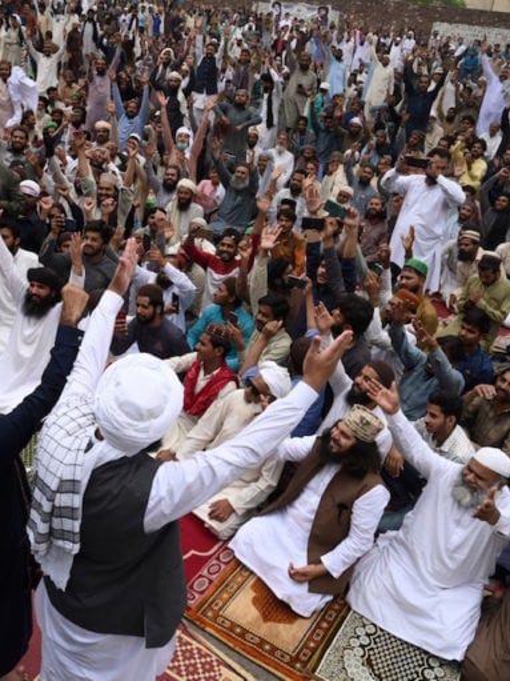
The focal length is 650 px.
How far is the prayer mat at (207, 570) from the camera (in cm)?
336.1
